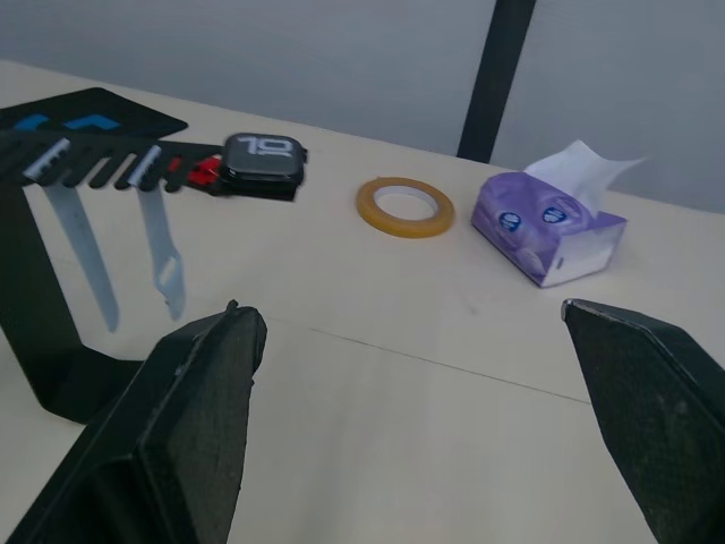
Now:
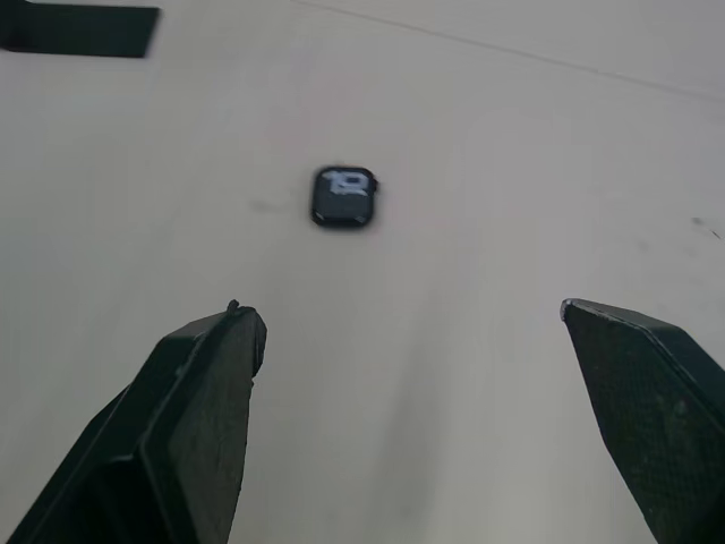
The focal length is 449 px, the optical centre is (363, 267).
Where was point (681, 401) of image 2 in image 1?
on the gripper
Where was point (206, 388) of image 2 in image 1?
on the gripper
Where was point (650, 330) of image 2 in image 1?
on the gripper
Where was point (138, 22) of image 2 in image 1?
hidden
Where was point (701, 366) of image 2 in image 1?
on the gripper
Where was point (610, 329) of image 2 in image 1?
on the gripper
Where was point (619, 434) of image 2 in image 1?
on the gripper
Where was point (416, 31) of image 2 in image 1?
[506, 386]
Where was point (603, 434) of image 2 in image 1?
on the gripper
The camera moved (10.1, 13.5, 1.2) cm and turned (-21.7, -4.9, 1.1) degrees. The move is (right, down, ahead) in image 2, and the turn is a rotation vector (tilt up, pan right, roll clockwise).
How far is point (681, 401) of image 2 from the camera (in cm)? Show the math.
Match in image 1: it moves with the camera, so can't triangulate
Depth by eye ≈ 6.2 cm
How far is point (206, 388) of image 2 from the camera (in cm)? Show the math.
Match in image 1: it moves with the camera, so can't triangulate
Depth by eye ≈ 6.6 cm
